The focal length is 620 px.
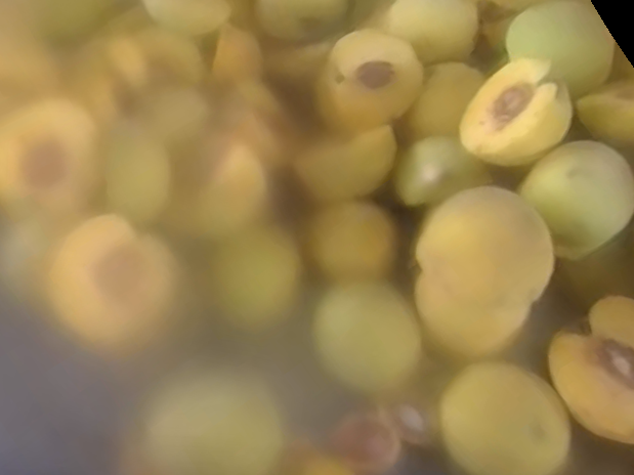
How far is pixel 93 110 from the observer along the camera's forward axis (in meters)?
0.404

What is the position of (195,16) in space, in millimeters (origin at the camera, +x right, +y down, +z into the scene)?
(-87, -157, 441)

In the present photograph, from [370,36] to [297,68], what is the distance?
0.070 metres

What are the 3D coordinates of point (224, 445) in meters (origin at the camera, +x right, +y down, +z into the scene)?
(-0.047, 0.106, 0.316)

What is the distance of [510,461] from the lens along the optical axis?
12.36 inches

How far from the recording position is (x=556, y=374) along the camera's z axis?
12.96 inches

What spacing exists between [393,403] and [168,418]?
121 mm

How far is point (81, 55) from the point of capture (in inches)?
16.38

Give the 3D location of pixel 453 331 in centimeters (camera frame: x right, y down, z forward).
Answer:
(7.3, 5.0, 33.4)

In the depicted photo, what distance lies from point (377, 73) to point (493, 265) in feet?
0.533

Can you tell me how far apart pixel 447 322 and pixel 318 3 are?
27.1 centimetres

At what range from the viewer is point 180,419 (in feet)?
1.062

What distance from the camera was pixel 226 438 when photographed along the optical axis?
1.046ft

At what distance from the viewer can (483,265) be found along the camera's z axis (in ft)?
1.059

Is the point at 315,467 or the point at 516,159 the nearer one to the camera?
the point at 315,467

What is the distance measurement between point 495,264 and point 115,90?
0.268m

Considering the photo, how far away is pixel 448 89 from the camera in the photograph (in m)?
0.420

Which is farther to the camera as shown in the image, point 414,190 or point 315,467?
point 414,190

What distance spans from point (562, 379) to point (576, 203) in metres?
0.095

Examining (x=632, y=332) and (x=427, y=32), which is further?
(x=427, y=32)

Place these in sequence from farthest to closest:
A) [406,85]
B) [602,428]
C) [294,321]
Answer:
[406,85]
[294,321]
[602,428]

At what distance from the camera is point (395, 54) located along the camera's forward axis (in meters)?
0.413

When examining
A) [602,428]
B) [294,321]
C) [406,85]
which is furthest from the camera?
[406,85]
